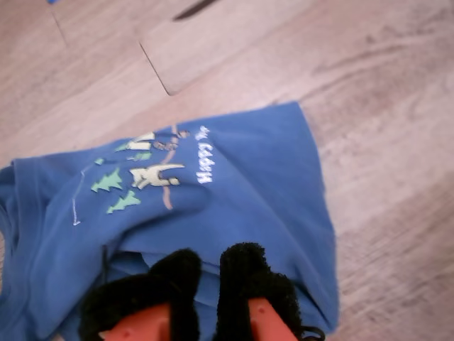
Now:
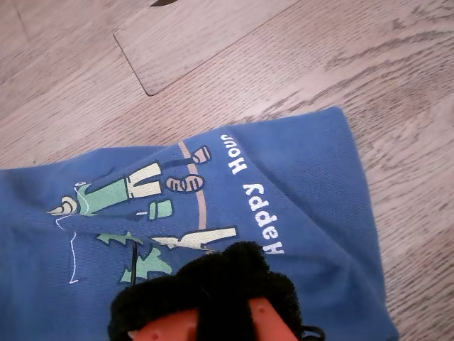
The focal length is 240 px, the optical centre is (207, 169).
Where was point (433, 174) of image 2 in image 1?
[392, 158]
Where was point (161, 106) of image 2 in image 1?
[179, 103]
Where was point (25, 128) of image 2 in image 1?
[66, 119]
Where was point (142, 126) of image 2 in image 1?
[164, 119]
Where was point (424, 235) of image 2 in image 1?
[382, 204]
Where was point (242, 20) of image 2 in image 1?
[246, 34]
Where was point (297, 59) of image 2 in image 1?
[289, 67]
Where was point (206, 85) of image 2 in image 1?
[216, 87]
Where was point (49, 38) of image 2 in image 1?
[84, 44]
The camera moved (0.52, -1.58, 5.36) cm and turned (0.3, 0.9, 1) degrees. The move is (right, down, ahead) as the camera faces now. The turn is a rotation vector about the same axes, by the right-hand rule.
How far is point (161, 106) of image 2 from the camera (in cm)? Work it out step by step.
Same point in image 1: (179, 103)
Lens distortion: small
Corrected for the turn = (179, 103) rotated by (-0.3, -0.9, -1) degrees = (174, 105)
Disparity in x = 174 − 161 = 13 px
Pixels from centre = 174 − 207 = -33 px
Depth = (focal length × move right − pixels from centre × move ahead) ÷ disparity = (240 × 0.52 − (-33) × 5.36) ÷ 13 = (124.8 − (-176.88)) ÷ 13 = 301.68 ÷ 13 = 23.2 cm
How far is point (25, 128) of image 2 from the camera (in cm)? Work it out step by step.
Same point in image 1: (66, 119)
Lens distortion: small
Corrected for the turn = (66, 119) rotated by (-0.3, -0.9, -1) degrees = (60, 122)
Disparity in x = 60 − 25 = 35 px
Pixels from centre = 60 − 207 = -147 px
Depth = (focal length × move right − pixels from centre × move ahead) ÷ disparity = (240 × 0.52 − (-147) × 5.36) ÷ 35 = (124.8 − (-787.92)) ÷ 35 = 912.72 ÷ 35 = 26.1 cm
